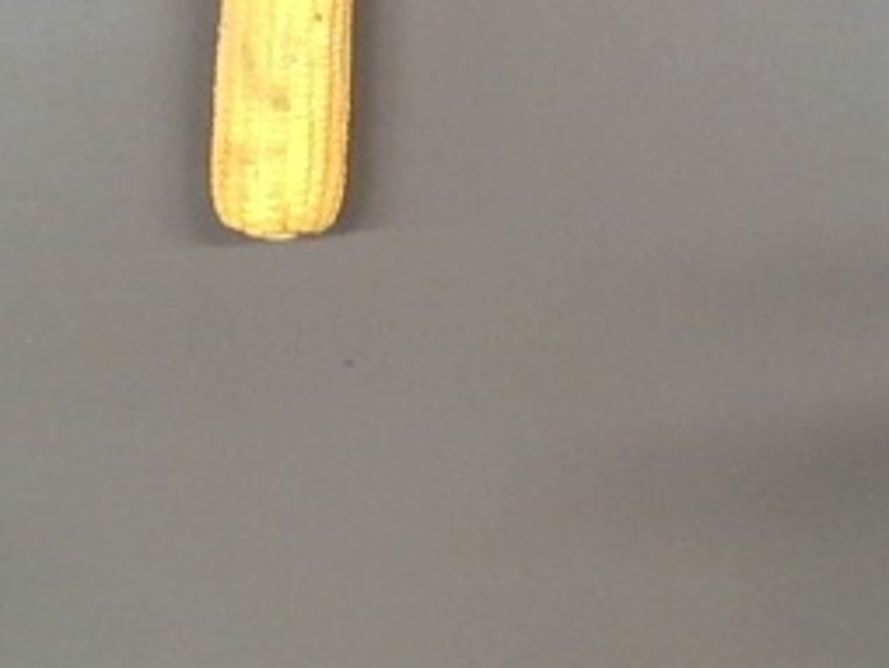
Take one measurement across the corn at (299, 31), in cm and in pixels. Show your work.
True size ≈ 4.6 cm
Edges: (222, 29), (348, 33)
Apparent size = √((348 − 222)² + (33 − 29)²) = 126 px
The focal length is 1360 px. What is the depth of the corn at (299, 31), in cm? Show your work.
Depth = focal length × true size / apparent size = 1360 × 4.6 / 126 = 49.7 cm
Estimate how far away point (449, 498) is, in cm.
57.7
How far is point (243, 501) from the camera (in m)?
0.574
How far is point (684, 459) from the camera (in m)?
0.577
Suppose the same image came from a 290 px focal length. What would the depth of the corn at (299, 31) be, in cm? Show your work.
Depth = focal length × true size / apparent size = 290 × 4.6 / 126 = 10.6 cm
